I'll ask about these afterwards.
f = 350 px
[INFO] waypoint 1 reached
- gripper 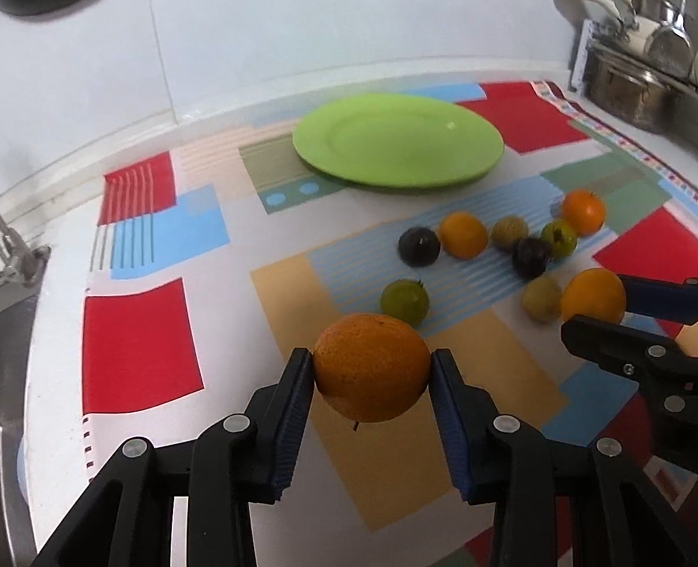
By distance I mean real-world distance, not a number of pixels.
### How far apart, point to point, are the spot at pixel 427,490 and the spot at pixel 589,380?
4.6 inches

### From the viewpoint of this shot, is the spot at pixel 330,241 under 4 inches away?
Nope

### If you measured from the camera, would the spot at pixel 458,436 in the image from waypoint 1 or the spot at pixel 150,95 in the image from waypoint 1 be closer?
The spot at pixel 458,436 in the image from waypoint 1

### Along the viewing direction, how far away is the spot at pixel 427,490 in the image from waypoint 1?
5.6 inches

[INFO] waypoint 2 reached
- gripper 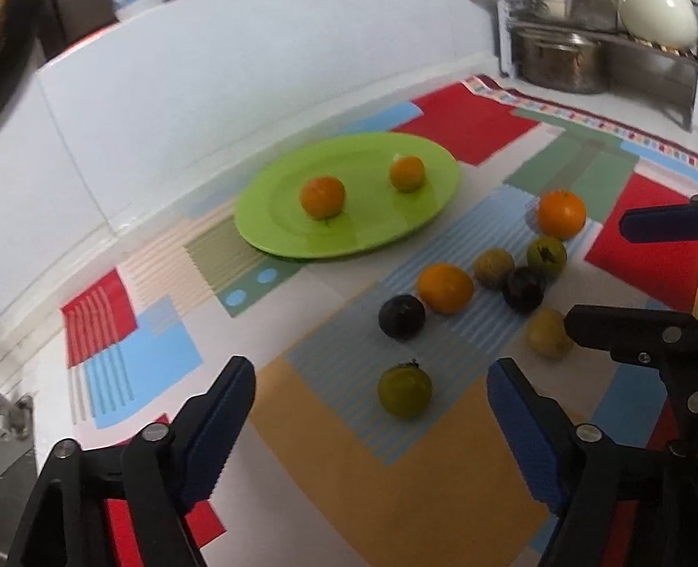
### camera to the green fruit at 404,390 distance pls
6.5 inches

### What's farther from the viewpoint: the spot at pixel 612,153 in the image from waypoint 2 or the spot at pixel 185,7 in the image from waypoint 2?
The spot at pixel 612,153 in the image from waypoint 2

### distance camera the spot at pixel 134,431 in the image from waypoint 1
6.3 inches

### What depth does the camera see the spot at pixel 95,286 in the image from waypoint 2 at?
12.1 inches

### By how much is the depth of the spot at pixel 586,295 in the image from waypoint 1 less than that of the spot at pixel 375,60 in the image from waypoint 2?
11.5 inches

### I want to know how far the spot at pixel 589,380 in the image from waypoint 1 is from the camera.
6.6 inches

